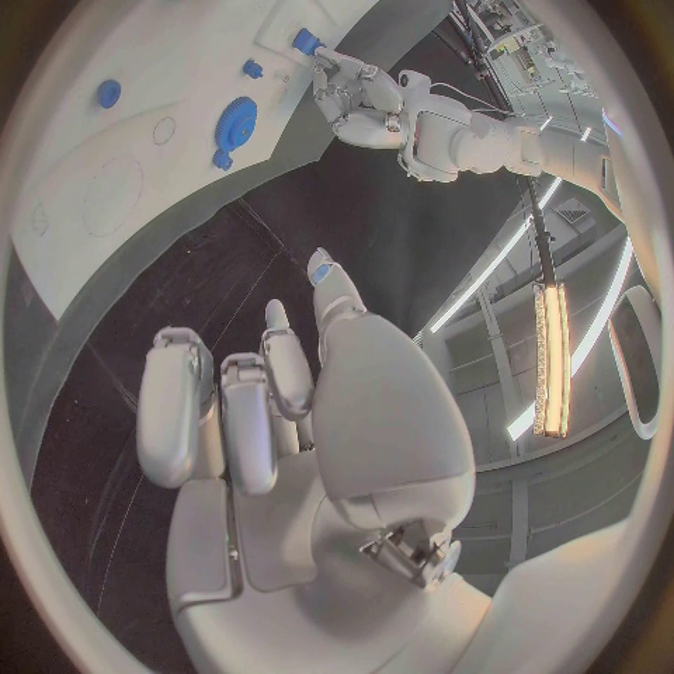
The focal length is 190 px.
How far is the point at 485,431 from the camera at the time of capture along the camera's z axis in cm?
197.9

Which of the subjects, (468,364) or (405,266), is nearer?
(405,266)

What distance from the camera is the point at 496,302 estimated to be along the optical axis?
7.889 ft

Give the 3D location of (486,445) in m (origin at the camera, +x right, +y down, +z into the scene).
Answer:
(2.105, 1.181, 1.884)

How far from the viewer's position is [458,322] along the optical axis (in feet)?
8.668

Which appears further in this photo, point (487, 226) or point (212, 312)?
point (487, 226)

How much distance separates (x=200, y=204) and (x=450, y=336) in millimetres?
3273

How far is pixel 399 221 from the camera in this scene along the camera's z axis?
0.922 m

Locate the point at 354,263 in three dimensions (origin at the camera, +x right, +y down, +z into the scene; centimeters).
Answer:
(13.3, -33.1, 102.7)

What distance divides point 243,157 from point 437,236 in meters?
1.130

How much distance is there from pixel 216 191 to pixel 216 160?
0.077 meters

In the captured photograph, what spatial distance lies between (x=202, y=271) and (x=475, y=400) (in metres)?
3.258

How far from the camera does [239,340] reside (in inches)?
30.09

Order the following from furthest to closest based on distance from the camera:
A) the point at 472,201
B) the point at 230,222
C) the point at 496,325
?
the point at 496,325 > the point at 472,201 > the point at 230,222

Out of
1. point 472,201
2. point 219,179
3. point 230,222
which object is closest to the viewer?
point 219,179

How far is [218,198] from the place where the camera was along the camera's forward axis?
262 millimetres

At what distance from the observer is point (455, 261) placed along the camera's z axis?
1106 millimetres

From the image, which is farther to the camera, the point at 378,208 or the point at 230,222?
the point at 378,208

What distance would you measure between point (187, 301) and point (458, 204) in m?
1.457

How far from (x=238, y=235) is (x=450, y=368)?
309.0 cm

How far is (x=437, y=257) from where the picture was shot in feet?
3.532

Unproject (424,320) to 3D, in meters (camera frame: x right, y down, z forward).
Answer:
(0.725, -0.099, 1.357)

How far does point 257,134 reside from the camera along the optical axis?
0.717 ft
